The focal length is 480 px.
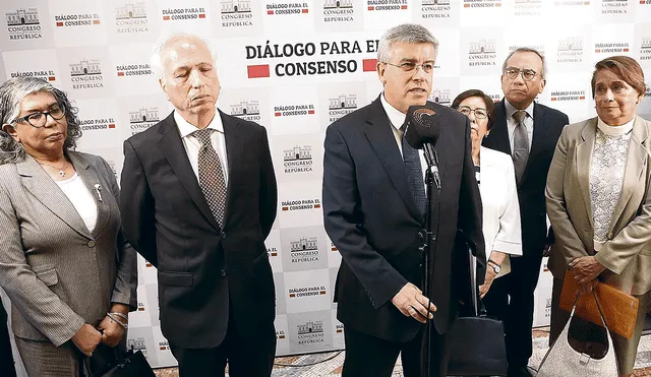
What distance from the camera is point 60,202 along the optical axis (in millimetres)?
1955

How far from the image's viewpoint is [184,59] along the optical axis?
1.82m

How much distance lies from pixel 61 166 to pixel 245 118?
1337 millimetres

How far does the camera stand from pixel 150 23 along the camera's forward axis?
307 centimetres

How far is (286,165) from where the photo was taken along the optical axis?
3.30 m

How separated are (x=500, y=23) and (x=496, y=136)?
38.8 inches

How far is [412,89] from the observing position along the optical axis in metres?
1.88

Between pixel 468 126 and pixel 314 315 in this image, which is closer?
pixel 468 126

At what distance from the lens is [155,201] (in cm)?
193

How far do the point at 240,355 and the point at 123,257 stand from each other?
2.38 feet

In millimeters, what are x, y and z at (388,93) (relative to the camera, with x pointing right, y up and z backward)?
(255, 386, -1947)

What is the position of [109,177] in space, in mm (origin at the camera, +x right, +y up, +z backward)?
(-1013, 52, -2234)

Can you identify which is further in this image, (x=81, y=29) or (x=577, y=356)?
(x=81, y=29)

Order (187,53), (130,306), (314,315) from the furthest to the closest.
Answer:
1. (314,315)
2. (130,306)
3. (187,53)

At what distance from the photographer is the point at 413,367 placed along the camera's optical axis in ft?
6.72

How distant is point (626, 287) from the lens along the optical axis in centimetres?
255

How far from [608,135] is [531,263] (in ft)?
2.75

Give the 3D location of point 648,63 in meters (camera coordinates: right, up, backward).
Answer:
(2.30, 0.89, -3.39)

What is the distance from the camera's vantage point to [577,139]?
8.44 ft

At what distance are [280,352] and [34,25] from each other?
2.76 m

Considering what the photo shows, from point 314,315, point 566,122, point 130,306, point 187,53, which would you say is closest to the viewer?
point 187,53

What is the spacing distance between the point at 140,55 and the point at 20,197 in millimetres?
1488
